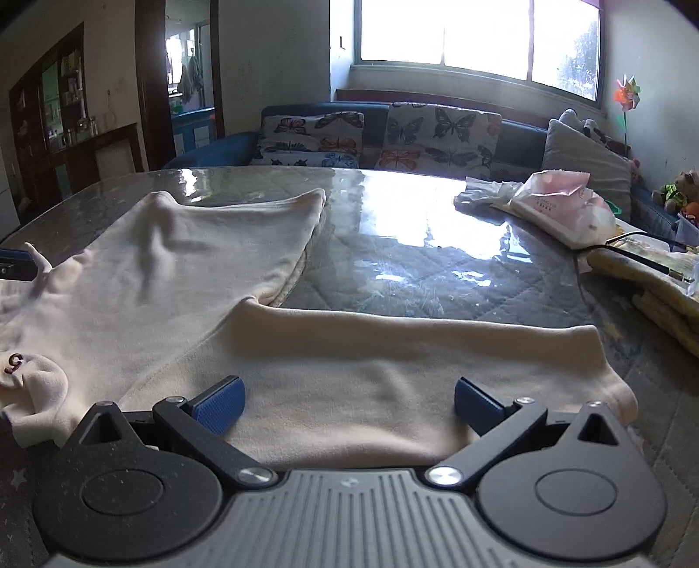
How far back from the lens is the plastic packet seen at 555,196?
30.0 cm
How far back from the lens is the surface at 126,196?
46.8 cm
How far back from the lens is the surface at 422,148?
151.3 cm
